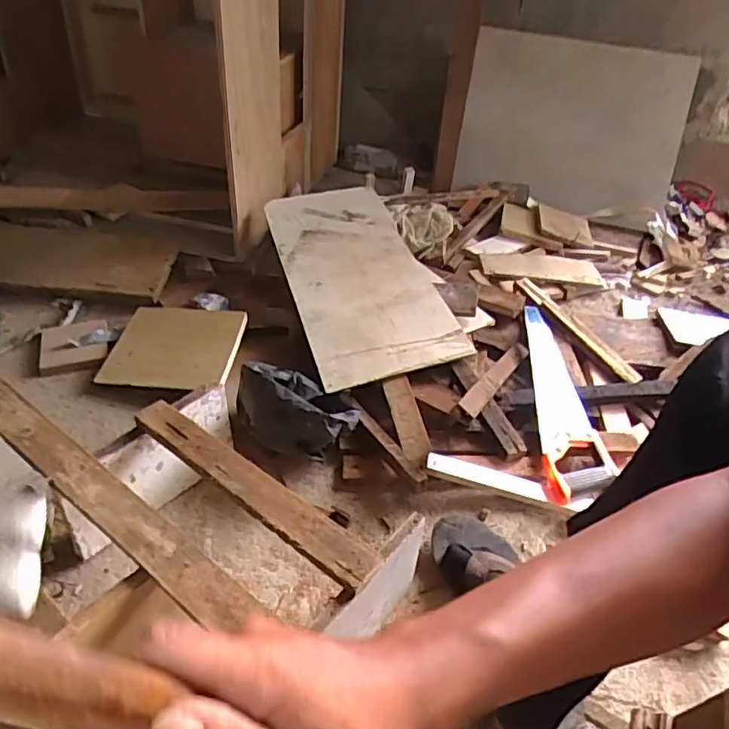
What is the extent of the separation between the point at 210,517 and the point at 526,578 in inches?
23.62

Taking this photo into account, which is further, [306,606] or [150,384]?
[150,384]

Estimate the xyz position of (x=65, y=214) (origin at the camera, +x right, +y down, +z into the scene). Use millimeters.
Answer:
(-695, -350, 1354)

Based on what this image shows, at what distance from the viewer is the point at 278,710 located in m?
0.22

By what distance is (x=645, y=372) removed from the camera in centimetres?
113.7

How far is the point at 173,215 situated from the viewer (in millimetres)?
1376

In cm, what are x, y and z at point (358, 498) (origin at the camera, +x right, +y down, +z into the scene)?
(-1.0, 19.9, 86.6)

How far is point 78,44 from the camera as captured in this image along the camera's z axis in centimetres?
182.7

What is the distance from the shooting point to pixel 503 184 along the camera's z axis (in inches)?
64.91

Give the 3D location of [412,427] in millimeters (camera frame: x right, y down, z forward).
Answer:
(76, 100, 926)

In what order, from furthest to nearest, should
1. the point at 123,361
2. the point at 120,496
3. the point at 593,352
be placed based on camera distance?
1. the point at 593,352
2. the point at 123,361
3. the point at 120,496

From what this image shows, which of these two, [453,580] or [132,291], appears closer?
[453,580]

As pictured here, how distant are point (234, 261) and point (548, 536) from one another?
0.85 metres

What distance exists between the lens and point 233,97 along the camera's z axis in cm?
122.2

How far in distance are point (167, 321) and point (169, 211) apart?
40.9cm

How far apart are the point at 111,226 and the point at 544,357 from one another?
1.00 m

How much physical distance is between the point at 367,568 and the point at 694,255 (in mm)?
1417

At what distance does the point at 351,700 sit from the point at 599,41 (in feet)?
6.11

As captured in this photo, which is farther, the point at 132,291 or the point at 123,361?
the point at 132,291

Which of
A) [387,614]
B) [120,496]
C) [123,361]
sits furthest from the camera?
[123,361]

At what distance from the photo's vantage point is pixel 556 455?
2.962 feet

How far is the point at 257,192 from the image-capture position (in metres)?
1.30

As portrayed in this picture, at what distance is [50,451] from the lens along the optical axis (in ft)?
2.27
